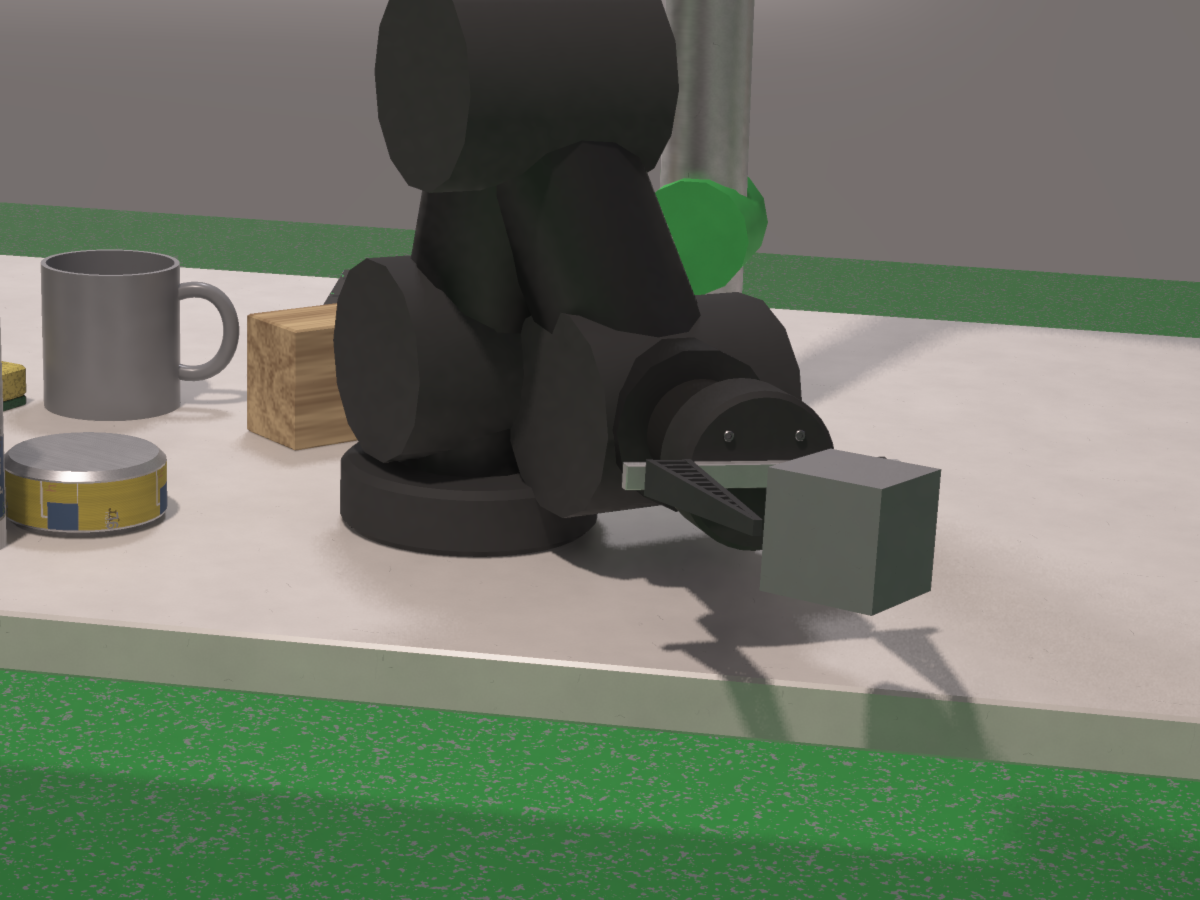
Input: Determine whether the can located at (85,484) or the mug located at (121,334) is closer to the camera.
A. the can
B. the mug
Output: A
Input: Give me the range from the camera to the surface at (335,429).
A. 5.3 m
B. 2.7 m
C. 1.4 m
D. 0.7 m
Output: C
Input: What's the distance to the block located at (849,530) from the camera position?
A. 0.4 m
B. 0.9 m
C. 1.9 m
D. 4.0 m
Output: B
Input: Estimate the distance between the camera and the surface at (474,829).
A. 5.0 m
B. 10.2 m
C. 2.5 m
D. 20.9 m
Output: C
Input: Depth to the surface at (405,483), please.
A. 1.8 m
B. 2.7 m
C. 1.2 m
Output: C
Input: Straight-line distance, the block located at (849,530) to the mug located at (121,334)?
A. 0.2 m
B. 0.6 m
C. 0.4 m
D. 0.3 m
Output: B
